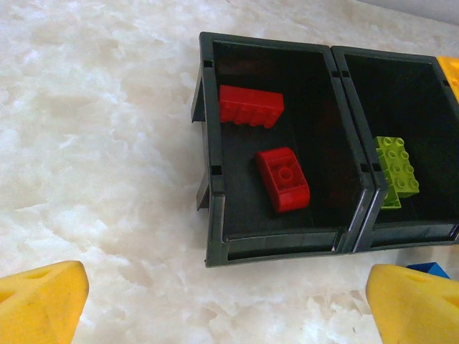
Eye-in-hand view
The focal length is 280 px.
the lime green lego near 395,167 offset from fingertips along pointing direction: 19.4cm.
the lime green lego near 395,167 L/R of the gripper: Right.
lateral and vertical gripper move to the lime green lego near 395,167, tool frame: 17.4cm right / 4.8cm down.
